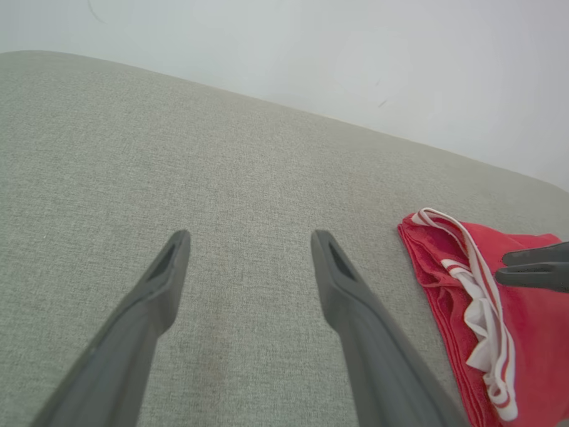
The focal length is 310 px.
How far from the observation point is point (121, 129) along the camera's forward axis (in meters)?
0.264

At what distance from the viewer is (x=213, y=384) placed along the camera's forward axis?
16.2 centimetres

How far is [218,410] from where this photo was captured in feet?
0.511

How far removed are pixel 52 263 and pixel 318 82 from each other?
0.567m

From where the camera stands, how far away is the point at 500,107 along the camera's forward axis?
699 millimetres

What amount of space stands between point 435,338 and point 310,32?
523 mm

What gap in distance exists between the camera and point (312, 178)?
0.302 m

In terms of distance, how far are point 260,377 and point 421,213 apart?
0.591 ft

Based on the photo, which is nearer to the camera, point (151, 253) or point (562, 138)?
point (151, 253)

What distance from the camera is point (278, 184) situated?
277 millimetres

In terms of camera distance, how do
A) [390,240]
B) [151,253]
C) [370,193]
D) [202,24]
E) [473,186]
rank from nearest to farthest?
[151,253] < [390,240] < [370,193] < [473,186] < [202,24]

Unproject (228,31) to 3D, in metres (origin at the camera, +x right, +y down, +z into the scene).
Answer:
(-0.099, -0.322, 0.522)

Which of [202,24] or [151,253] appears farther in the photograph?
[202,24]

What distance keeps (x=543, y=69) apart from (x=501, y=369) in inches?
28.16

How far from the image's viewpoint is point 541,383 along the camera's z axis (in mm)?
204

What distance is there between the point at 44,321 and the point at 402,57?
26.49 inches

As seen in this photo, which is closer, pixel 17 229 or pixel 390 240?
pixel 17 229

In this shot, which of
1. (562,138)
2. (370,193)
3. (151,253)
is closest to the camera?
(151,253)

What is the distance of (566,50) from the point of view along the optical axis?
63.3 centimetres

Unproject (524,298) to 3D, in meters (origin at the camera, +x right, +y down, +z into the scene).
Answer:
(0.169, 0.061, 0.233)

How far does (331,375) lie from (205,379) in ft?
0.245

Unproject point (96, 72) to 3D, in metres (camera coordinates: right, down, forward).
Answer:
(-0.228, -0.173, 0.340)

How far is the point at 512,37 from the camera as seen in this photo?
0.601 metres
